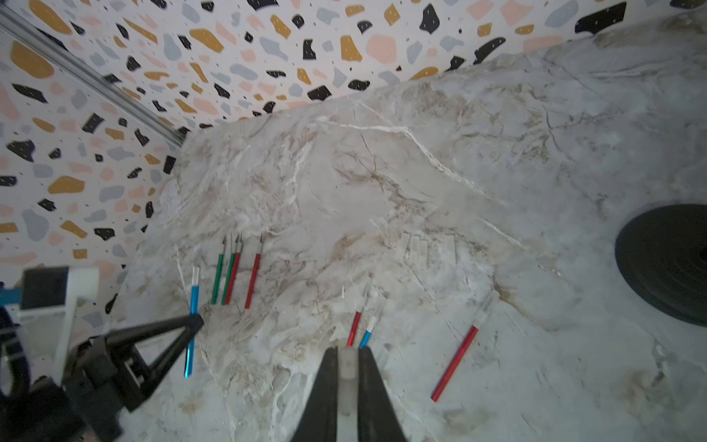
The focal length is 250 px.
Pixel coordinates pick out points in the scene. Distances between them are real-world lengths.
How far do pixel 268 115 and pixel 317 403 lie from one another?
0.674m

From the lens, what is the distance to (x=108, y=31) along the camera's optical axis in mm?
517

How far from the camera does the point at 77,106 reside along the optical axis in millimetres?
605

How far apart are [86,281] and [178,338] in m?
0.097

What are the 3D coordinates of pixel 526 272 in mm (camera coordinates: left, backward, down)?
(-217, -303, 60)

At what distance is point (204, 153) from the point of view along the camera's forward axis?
2.284ft

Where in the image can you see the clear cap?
(347, 386)

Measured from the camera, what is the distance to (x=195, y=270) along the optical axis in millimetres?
507

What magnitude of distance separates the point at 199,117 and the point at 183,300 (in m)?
0.484

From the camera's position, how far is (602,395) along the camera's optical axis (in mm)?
242

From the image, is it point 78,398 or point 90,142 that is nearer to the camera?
point 78,398

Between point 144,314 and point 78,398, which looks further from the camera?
point 144,314

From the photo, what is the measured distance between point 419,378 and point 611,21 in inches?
22.32

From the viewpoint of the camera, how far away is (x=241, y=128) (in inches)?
26.32

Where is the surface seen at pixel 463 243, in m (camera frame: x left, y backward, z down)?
(-0.159, -0.343, 0.031)

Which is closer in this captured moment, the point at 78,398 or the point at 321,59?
the point at 78,398

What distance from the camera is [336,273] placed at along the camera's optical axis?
0.403m

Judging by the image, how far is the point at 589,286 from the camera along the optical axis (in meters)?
0.275
